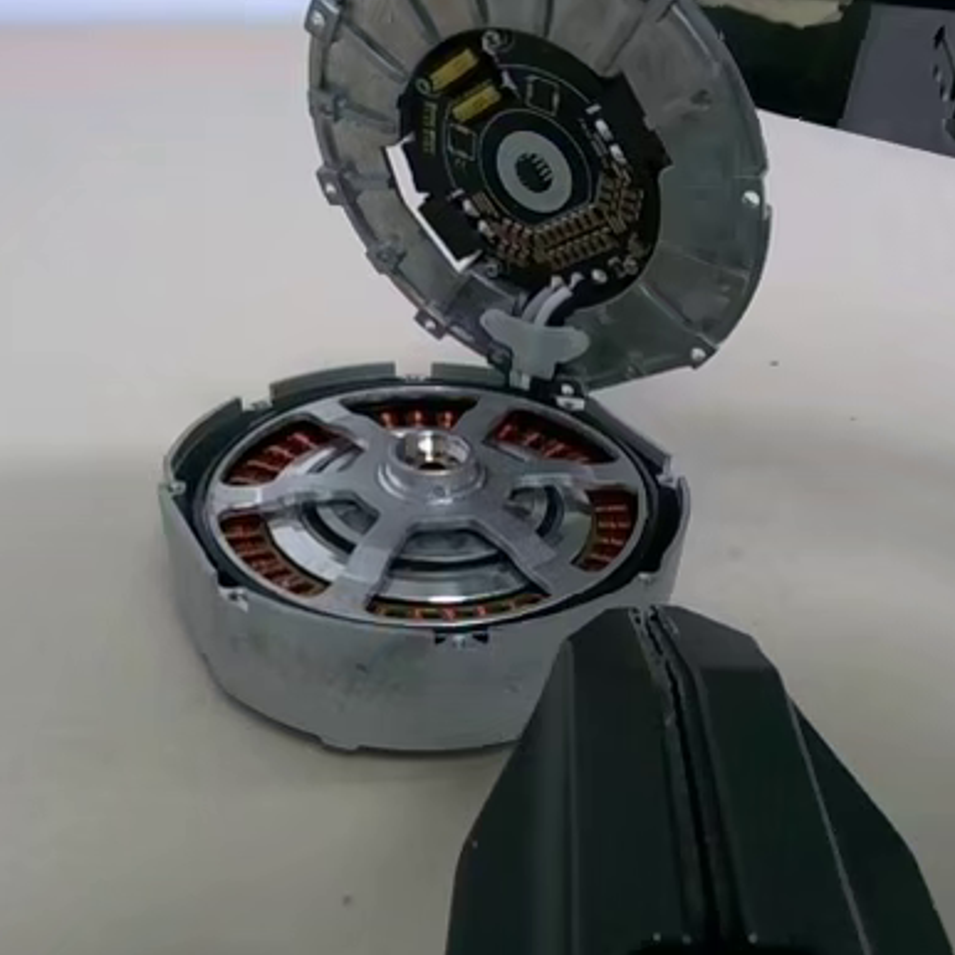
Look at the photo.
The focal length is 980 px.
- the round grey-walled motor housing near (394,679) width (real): 8.4 cm
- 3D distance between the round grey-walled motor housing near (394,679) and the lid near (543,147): 9.1 cm
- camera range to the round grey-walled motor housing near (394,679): 14.8 cm
